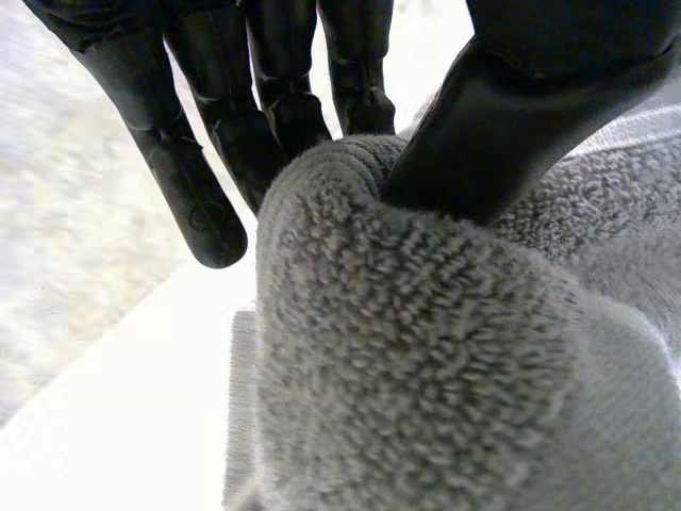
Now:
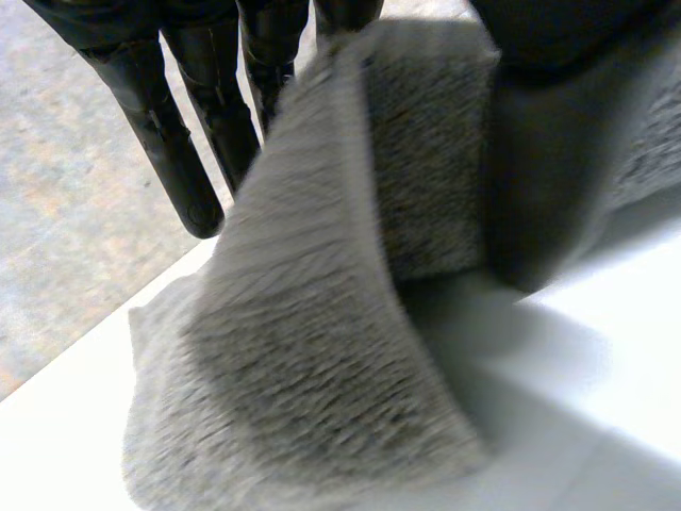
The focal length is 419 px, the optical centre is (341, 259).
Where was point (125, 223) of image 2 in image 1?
[120, 254]
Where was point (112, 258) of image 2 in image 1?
[111, 284]
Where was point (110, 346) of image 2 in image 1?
[115, 358]
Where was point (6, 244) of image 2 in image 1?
[24, 279]
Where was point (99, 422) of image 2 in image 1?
[114, 420]
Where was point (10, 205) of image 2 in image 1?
[24, 248]
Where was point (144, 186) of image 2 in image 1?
[135, 223]
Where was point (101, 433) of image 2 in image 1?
[117, 429]
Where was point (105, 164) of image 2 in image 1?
[101, 207]
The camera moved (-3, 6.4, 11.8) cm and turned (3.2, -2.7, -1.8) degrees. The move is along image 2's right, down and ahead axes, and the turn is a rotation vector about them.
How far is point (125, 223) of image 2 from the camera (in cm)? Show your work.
In image 1: (120, 254)
Lens distortion: small
With the camera's turn undone = (120, 254) rotated by (-3.2, 2.7, 1.8) degrees = (144, 271)
Disparity in y = 271 - 223 = 48 px
Pixels from centre = 271 - 259 = 12 px
Depth = (focal length * move down - pixels from centre * move ahead) / disparity = (419 * 6.4 - 12 * 11.8) / 48 = (2681.6 - 141.6) / 48 = 2540 / 48 = 52.9 cm
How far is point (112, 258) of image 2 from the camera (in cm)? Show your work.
In image 1: (111, 284)
Lens distortion: small
With the camera's turn undone = (111, 284) rotated by (-3.2, 2.7, 1.8) degrees = (134, 300)
Disparity in y = 300 - 258 = 42 px
Pixels from centre = 300 - 259 = 41 px
Depth = (focal length * move down - pixels from centre * move ahead) / disparity = (419 * 6.4 - 41 * 11.8) / 42 = (2681.6 - 483.8) / 42 = 2197.8 / 42 = 52.3 cm
